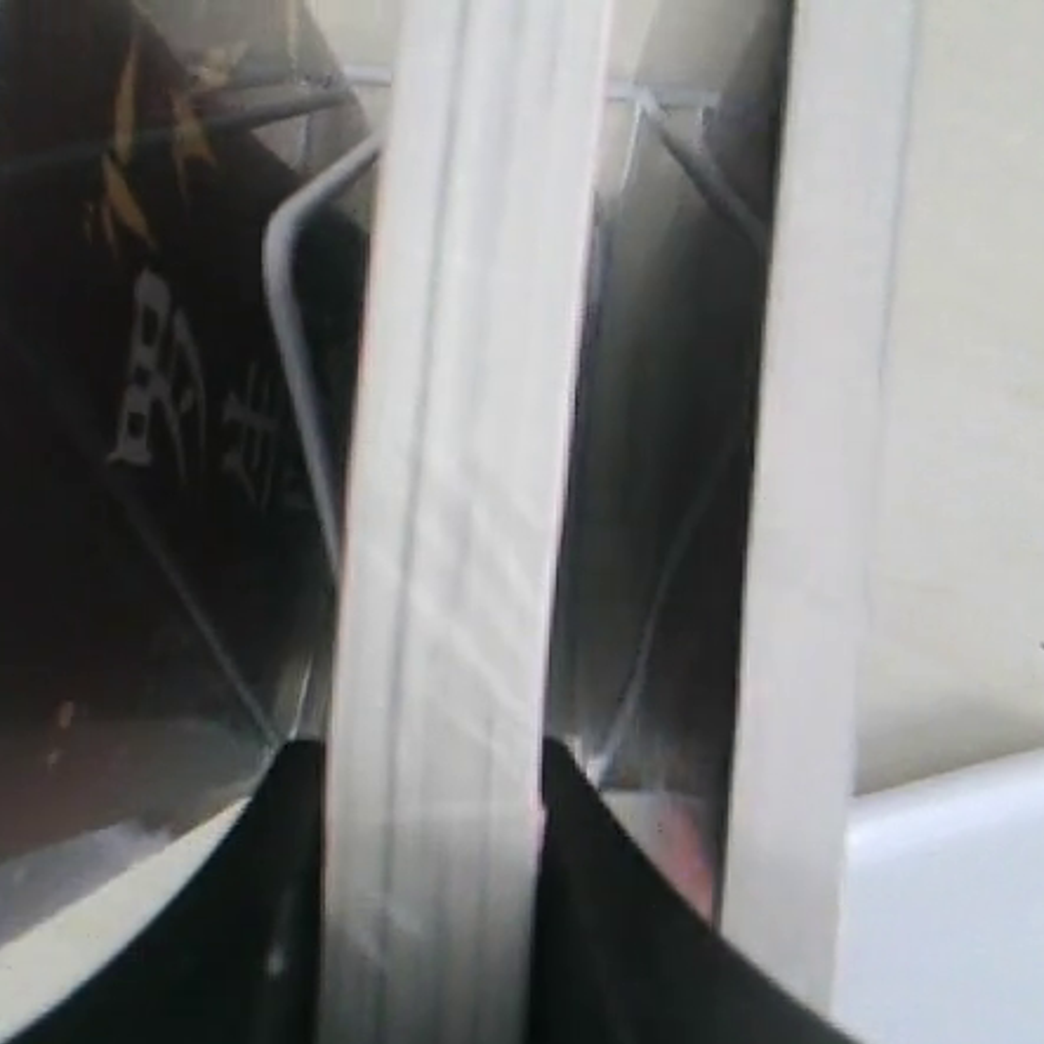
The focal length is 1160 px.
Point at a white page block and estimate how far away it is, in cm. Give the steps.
Location: (456, 470)
Edge pixels: (344, 555), (556, 573)
Span in pixels = √((556 - 344)² + (573 - 555)²) = 213 px
Physical span ≈ 1.6 cm
Distance = focal length · physical span / span in pixels = 1160 · 1.6 / 213 = 8.7 cm
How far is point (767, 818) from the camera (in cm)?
9.7
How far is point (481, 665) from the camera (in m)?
0.087
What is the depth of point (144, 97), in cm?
14.1
